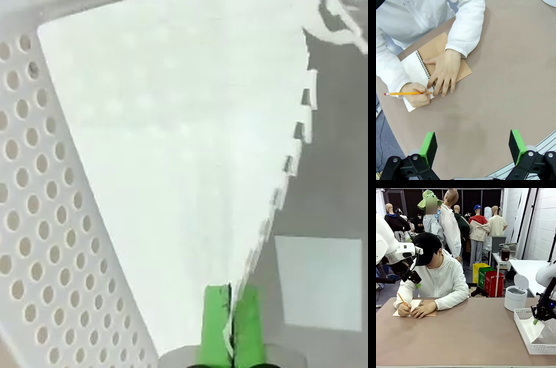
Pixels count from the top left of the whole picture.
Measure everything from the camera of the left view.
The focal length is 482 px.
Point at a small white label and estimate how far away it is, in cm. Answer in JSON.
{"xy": [319, 284], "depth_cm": 20.0}
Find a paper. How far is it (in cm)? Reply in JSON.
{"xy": [178, 159], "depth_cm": 19.0}
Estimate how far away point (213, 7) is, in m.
0.157
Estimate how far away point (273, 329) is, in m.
0.221
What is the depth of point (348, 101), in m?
0.159
